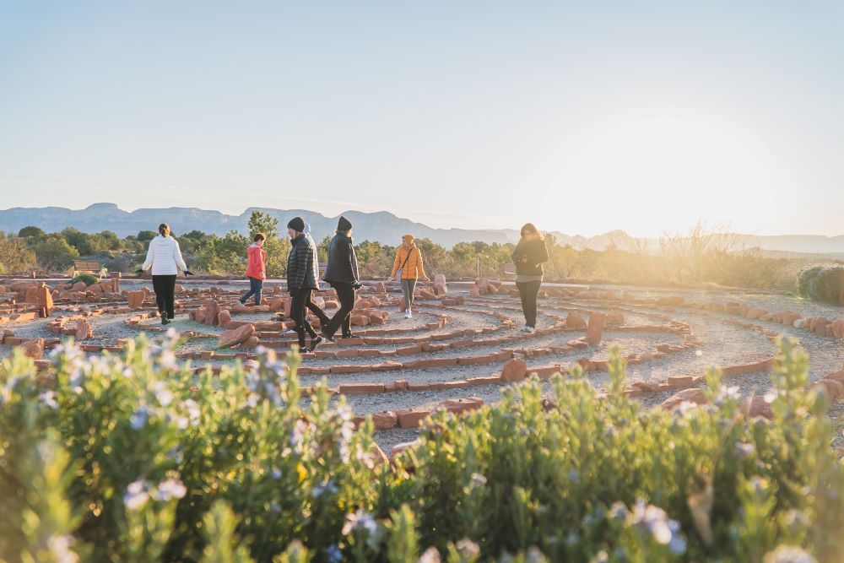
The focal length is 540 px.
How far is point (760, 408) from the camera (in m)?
4.844
